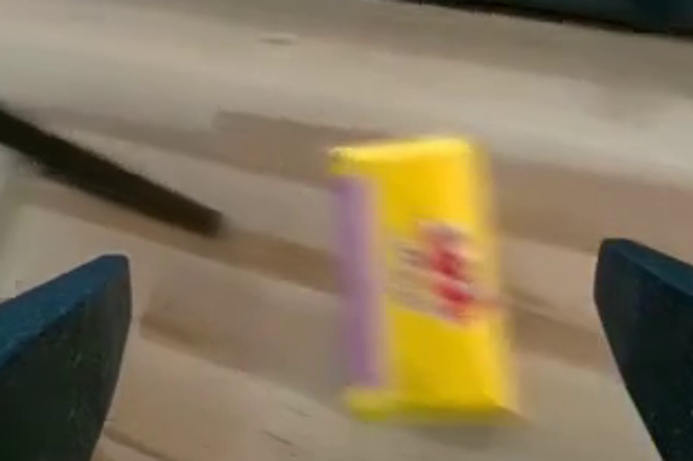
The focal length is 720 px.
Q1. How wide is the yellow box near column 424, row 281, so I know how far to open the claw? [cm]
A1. I'd estimate 4.1 cm.

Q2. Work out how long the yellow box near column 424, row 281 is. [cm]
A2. Roughly 7.2 cm at its longest.

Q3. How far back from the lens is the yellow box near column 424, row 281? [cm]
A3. Estimated at 18.3 cm.

